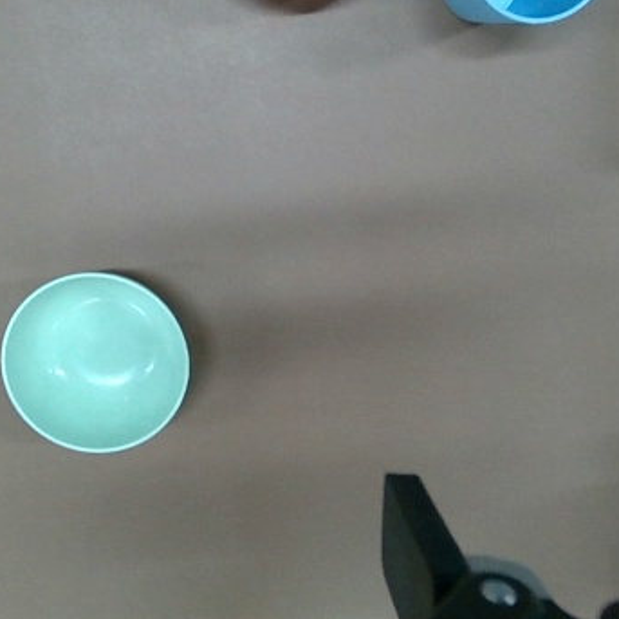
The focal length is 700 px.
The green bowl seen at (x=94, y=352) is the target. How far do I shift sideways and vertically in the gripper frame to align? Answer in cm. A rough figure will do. left 9 centimeters / down 8 centimeters
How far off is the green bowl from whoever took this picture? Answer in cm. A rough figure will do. roughly 55 centimeters
